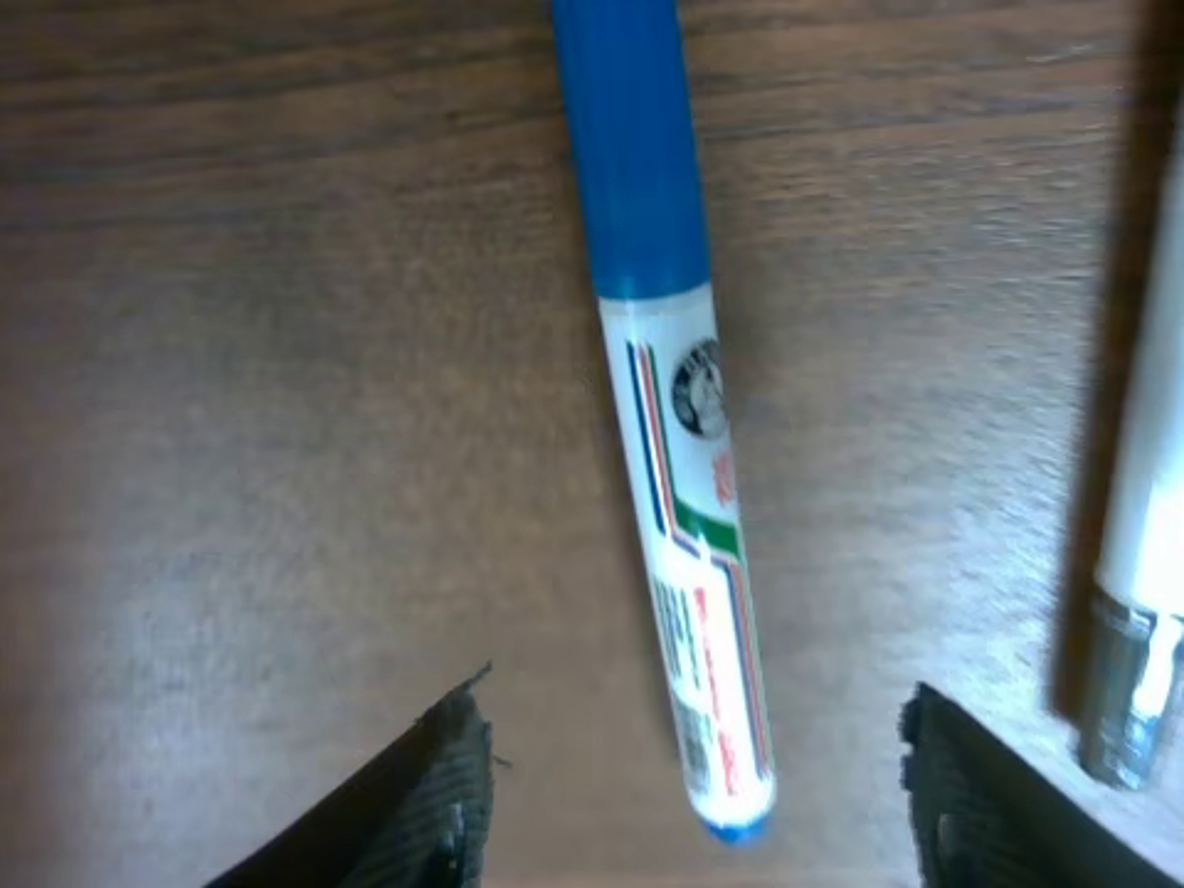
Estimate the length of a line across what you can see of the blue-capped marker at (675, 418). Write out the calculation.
Actual span: about 1.4 cm
Edges: (623, 425), (724, 412)
Apparent span = sqrt((724 - 623)^2 + (425 - 412)^2) = 102 px
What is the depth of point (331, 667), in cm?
14.3
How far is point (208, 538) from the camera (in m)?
0.13
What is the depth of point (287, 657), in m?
0.14
